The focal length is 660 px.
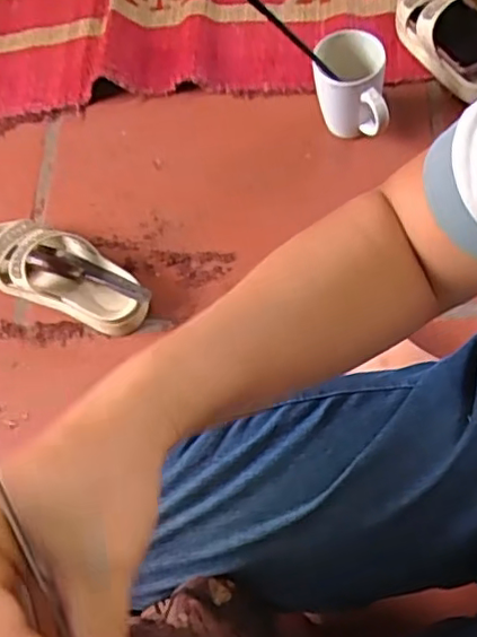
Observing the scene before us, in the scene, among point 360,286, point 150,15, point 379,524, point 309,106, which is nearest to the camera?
point 360,286

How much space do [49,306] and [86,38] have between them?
1.431 ft

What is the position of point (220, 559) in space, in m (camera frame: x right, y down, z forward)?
(-0.009, 0.134, 0.360)

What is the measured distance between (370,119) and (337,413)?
0.532 metres

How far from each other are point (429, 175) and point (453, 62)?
0.574 meters

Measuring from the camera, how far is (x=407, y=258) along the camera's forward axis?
351 millimetres

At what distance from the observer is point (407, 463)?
387 millimetres

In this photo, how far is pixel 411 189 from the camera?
0.362 metres

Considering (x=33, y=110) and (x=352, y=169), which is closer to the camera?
(x=352, y=169)

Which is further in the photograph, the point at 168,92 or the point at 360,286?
the point at 168,92

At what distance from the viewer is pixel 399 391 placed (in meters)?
0.422

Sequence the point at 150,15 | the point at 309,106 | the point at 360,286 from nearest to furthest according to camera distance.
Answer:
the point at 360,286 < the point at 309,106 < the point at 150,15

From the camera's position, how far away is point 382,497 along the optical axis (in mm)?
381

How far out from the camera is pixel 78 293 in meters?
0.789

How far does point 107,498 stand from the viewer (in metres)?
0.245

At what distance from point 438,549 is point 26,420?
20.10 inches

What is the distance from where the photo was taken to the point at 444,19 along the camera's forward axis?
0.839 m

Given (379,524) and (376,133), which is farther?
(376,133)

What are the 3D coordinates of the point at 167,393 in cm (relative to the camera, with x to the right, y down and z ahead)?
(-2.8, 3.1, 27.3)

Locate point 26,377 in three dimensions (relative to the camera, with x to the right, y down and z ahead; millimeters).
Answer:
(-235, 71, 787)

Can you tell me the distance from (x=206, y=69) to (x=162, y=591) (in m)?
0.766

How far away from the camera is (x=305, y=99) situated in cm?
90.7

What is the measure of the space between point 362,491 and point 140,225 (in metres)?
0.565
